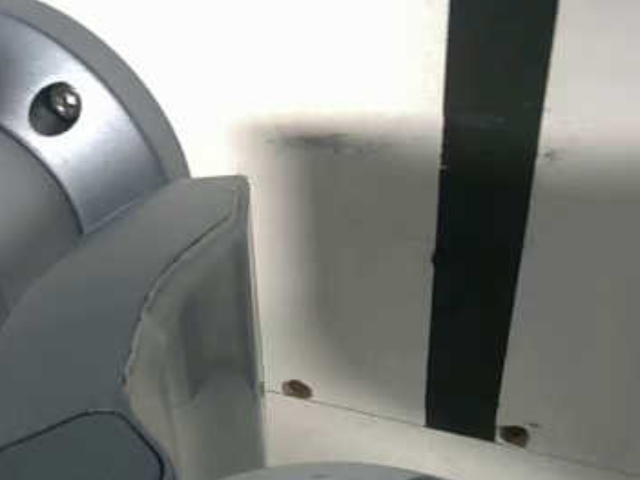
Checking the spot at x=110, y=320 against the spot at x=629, y=68, the farther from the camera turns out to be the spot at x=629, y=68.
From the lens, the spot at x=124, y=336 is about 8 cm away.
The camera sees the spot at x=391, y=52 at a depth of 15 cm.
